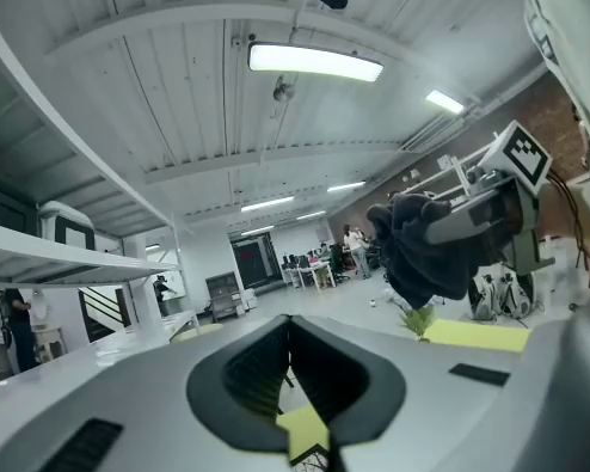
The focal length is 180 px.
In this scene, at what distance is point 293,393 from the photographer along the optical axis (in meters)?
1.414

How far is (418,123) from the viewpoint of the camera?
116.19 inches

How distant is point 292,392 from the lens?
1.431 m

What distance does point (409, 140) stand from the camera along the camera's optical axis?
3426mm

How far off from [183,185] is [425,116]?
4.706m

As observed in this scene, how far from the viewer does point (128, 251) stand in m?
1.347

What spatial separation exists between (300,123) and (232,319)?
4.632 meters

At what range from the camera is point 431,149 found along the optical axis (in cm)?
355.2

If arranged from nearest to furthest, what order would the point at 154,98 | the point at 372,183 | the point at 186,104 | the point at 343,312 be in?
the point at 154,98 → the point at 186,104 → the point at 343,312 → the point at 372,183

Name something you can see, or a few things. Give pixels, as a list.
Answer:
- mat [303, 431]

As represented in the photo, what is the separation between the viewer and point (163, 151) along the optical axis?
177.4 centimetres

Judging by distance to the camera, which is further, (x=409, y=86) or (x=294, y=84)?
(x=409, y=86)

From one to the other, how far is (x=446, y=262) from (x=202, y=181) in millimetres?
3266

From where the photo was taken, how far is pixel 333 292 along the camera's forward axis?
449.4 cm

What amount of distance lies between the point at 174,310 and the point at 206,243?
1.993 meters

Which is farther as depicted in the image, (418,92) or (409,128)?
(409,128)

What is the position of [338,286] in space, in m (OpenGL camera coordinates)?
(1.216, -1.396, -4.898)

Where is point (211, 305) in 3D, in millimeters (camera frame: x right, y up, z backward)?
(-2257, -1930, -4509)
